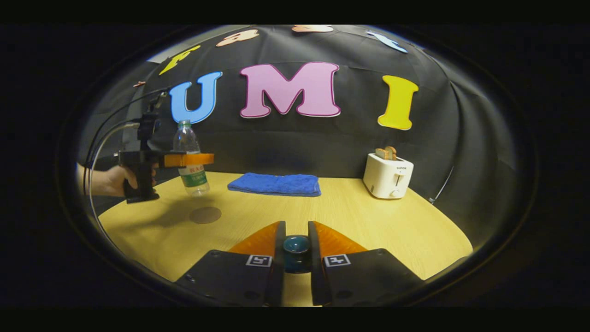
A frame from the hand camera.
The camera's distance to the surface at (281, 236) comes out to 106 millimetres.
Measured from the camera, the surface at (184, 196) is 464 millimetres away.
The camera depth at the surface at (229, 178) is 649 millimetres.
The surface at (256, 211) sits 413 millimetres from the camera.
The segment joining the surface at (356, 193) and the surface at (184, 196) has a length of 689 millimetres.
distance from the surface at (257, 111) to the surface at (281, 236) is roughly 555 millimetres
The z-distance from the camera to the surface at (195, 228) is 299 millimetres.
